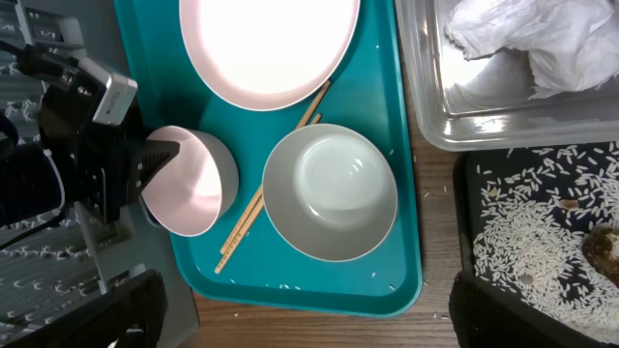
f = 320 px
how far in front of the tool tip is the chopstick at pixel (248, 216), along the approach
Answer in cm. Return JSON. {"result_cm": 23}
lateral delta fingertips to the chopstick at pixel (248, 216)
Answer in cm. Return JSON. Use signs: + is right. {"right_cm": -7}
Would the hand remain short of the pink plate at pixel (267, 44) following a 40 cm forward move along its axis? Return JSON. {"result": false}
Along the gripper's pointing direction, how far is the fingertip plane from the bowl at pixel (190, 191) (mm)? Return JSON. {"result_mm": 261}
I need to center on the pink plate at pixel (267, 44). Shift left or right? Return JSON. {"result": "left"}
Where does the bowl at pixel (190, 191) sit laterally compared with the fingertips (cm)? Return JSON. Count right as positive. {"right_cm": -14}
